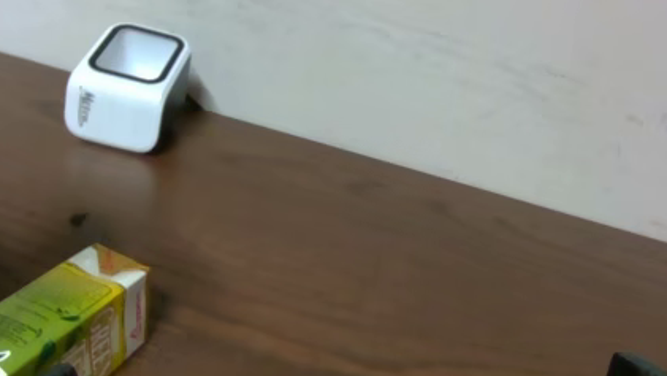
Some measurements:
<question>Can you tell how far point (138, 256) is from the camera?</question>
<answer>363 millimetres</answer>
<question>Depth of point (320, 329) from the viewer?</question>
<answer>345 millimetres</answer>
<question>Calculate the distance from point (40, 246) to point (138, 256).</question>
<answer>64 millimetres</answer>
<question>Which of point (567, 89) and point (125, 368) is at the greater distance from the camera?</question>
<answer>Point (567, 89)</answer>
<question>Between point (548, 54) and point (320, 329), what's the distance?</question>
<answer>402 millimetres</answer>
